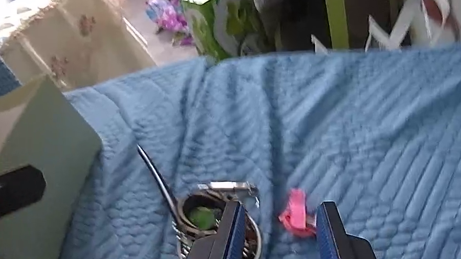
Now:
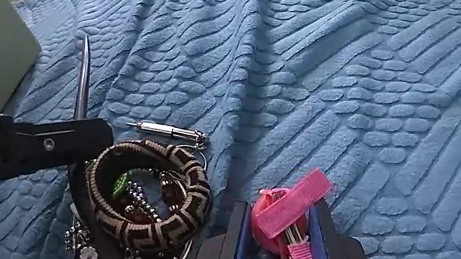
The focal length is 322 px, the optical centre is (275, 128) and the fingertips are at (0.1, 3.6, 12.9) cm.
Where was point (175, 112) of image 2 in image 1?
[230, 174]
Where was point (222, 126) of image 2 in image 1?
[264, 178]
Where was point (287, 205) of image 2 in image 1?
[292, 213]
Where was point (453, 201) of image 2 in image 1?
[404, 194]
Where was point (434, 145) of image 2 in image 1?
[389, 165]
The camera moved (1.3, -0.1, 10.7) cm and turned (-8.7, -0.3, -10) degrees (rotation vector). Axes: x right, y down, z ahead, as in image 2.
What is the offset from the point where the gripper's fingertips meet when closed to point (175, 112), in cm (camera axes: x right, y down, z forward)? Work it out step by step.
Same point in image 1: (230, 174)
Lens distortion: small
Corrected for the turn = (230, 174) rotated by (8.7, 0.3, 10) degrees = (229, 117)
Parallax in x = 229 - 175 = 54 px
Pixels from centre = 229 - 275 = -46 px
Depth = (focal length * move right - pixels from centre * move ahead) / parallax = (322 * 1.3 - (-46) * 10.7) / 54 = (418.6 - (-492.2)) / 54 = 910.8 / 54 = 16.9 cm
Right of the camera ~ -5.5 cm
Down from the camera ~ -0.9 cm
Offset = (right, down, depth) - fingertips = (-5.5, -0.9, 16.9) - (0.1, 3.6, 12.9) = (-5.6, -4.5, 4.0) cm
Between the fingers? no
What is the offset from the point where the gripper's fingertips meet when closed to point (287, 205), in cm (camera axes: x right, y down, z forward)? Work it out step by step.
Same point in image 1: (292, 213)
Lens distortion: too large to triangulate
Depth ~ 11.6 cm
Right of the camera = (x - centre x) * depth / focal length = (287 - 275) * 11.6 / 322 = 0.4 cm
Down from the camera = (y - centre y) * depth / focal length = (205 - 128) * 11.6 / 322 = 2.8 cm
Offset = (right, down, depth) - fingertips = (0.4, 2.8, 11.6) - (0.1, 3.6, 12.9) = (0.3, -0.8, -1.3) cm
Between the fingers? maybe
